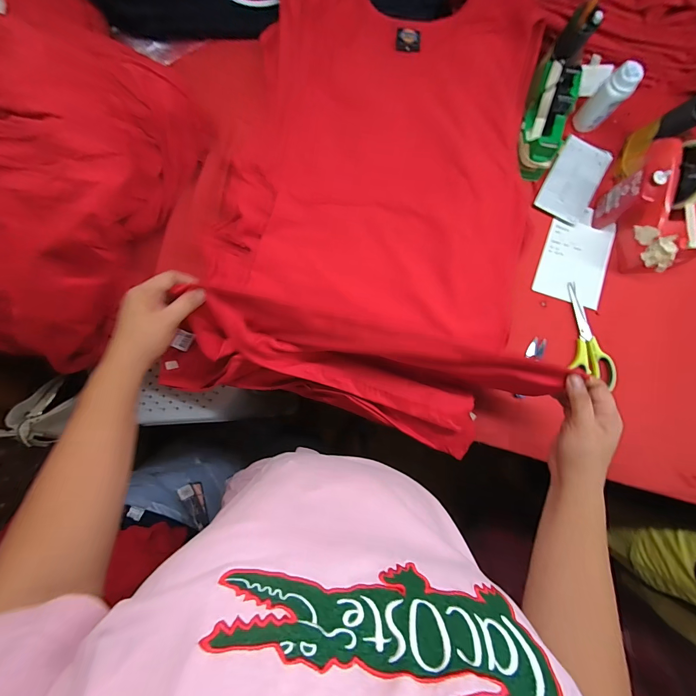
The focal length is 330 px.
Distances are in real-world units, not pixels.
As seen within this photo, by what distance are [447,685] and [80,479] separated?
1.174 ft

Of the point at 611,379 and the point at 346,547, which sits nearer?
the point at 346,547

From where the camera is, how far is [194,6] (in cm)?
54.4

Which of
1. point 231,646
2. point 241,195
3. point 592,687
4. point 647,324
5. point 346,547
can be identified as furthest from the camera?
point 647,324

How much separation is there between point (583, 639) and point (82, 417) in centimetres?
57.2

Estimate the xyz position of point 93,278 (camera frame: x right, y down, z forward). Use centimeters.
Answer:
(-39.7, -10.8, 51.5)

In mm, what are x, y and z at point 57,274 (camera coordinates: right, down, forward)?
(-435, -110, 493)

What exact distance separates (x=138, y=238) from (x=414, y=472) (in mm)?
1126

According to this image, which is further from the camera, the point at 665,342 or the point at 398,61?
the point at 665,342

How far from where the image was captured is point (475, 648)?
198mm

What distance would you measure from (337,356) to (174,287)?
0.778 ft

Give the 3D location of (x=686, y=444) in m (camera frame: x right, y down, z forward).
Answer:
(0.582, 0.167, 0.566)

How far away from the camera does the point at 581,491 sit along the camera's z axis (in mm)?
390

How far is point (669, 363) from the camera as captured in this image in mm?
601

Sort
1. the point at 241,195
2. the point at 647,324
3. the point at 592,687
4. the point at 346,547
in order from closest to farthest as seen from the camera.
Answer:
the point at 346,547
the point at 592,687
the point at 241,195
the point at 647,324

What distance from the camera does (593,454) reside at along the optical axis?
1.282ft

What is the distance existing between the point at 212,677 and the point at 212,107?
0.700 meters

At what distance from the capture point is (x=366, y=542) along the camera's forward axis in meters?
0.269

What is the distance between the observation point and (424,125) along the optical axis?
550 millimetres

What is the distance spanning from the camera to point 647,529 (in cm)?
72.3

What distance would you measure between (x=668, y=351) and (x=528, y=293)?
0.987ft

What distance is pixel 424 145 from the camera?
549mm
